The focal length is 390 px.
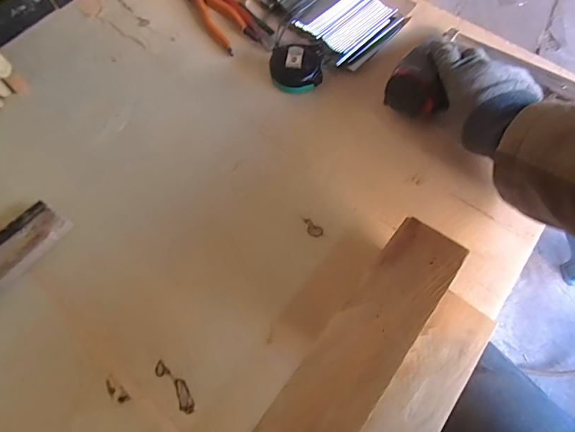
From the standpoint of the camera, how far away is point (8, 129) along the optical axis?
20.07 inches

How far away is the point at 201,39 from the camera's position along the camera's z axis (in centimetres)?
55.6

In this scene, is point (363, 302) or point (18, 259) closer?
point (363, 302)

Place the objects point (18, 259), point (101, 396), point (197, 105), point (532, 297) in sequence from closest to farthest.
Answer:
point (101, 396)
point (18, 259)
point (197, 105)
point (532, 297)

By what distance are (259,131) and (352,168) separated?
5.09 inches

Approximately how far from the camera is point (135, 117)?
514 mm

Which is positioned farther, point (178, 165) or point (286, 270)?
point (178, 165)

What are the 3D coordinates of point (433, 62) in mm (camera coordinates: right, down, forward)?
(169, -178, 440)

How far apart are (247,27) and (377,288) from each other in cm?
42.7

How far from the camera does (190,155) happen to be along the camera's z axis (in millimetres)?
489

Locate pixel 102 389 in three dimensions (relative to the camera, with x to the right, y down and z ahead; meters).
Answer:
(-0.173, 0.163, 0.384)

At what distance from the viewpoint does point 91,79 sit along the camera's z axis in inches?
21.20

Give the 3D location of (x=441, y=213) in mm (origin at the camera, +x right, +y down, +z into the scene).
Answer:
(179, -3, 445)

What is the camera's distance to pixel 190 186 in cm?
47.2

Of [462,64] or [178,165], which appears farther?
[178,165]

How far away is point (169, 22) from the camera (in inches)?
22.66

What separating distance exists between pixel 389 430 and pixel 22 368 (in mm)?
350

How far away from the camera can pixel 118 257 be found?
0.436 m

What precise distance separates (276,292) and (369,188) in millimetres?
159

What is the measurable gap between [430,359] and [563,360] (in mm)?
808

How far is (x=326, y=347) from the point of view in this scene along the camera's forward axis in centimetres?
29.0

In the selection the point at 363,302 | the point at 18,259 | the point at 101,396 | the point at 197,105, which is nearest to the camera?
the point at 363,302

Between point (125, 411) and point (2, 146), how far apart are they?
0.354 metres
